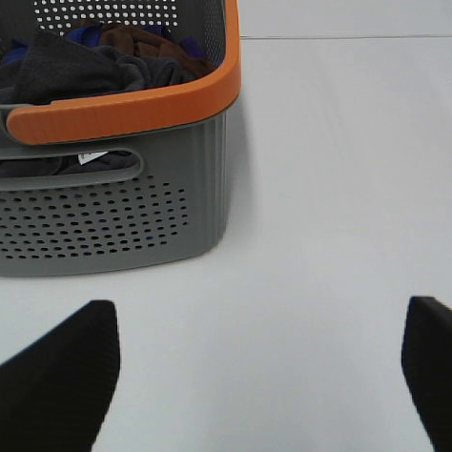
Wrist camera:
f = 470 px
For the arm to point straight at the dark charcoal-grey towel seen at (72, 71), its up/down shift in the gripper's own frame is 4cm up.
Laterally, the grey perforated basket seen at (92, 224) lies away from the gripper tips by 13cm left.
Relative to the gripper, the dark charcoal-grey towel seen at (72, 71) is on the left.
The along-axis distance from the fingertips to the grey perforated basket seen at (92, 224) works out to 24cm.
